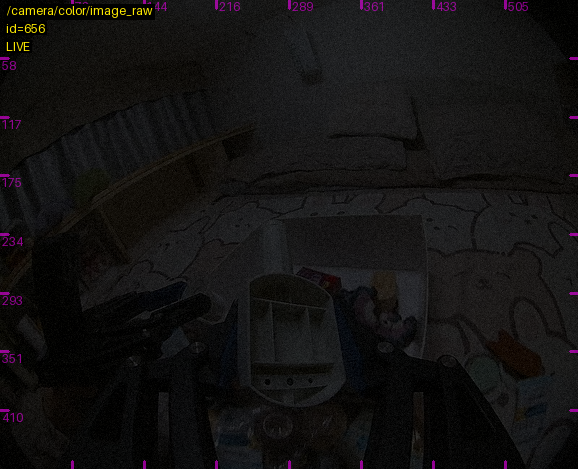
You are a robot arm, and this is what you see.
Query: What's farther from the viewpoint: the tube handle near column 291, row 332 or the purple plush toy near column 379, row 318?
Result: The purple plush toy
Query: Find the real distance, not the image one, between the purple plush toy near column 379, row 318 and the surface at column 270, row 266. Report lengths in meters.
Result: 0.219 m
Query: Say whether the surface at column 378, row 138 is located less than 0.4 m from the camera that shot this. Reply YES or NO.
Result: NO
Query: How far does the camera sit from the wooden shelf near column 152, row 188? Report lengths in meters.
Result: 0.952 m
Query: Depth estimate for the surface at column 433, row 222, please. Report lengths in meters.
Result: 0.468 m
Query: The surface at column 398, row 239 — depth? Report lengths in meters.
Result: 0.347 m
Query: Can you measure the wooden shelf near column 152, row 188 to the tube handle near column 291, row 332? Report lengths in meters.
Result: 1.163 m
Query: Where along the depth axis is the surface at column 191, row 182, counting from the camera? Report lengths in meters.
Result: 1.169 m
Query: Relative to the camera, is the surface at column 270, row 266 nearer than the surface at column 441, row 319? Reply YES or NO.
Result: YES
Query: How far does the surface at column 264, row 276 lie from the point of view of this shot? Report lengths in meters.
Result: 0.111 m
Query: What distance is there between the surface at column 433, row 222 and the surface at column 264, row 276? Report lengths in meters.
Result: 0.516 m
